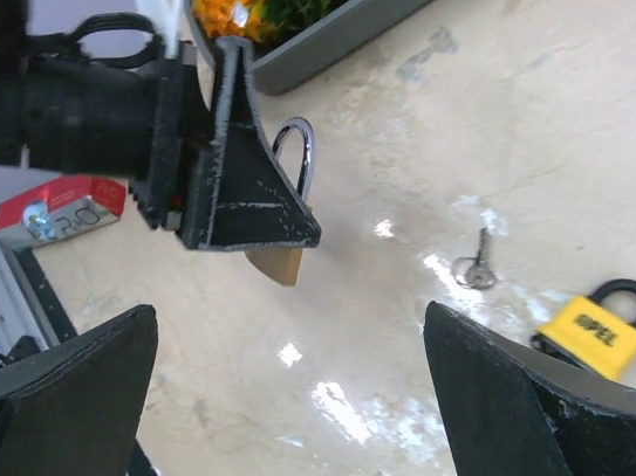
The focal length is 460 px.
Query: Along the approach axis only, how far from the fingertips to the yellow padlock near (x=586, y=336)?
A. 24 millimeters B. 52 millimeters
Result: B
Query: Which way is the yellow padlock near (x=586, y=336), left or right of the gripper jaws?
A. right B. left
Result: A
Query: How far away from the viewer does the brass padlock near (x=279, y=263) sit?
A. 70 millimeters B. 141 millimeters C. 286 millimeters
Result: C
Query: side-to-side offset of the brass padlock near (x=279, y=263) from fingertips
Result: Left: 7 millimeters
